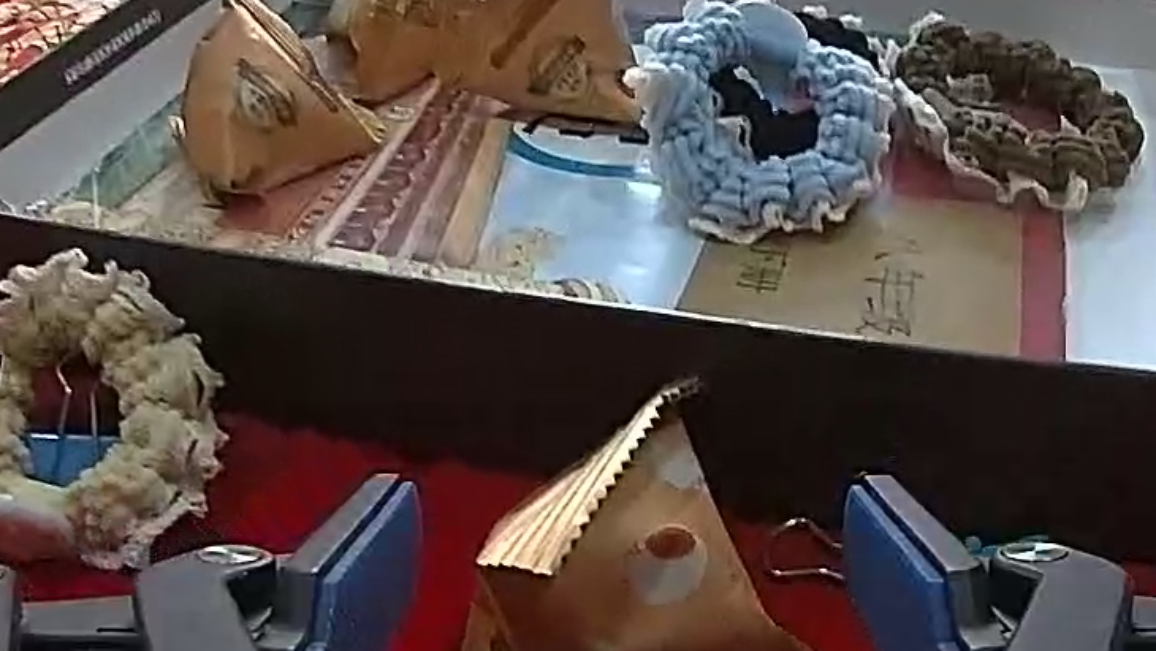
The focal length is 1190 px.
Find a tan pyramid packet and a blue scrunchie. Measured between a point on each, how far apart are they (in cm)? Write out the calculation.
Tan pyramid packet: at (612, 590), depth ≈ 15.6 cm
Blue scrunchie: at (718, 182), depth ≈ 27.1 cm
Difference in the image plane ≈ 6.2 cm
Depth difference = 27.1 - 15.6 = 11.5 cm
Straight-line distance = √(difference in the image plane² + depth difference²) = √(6.2² + 11.5²) = 13.1 cm
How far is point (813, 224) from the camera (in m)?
0.270
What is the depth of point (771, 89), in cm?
29.2
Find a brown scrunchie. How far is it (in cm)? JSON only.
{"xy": [955, 68], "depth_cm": 31.9}
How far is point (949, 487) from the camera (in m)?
0.189
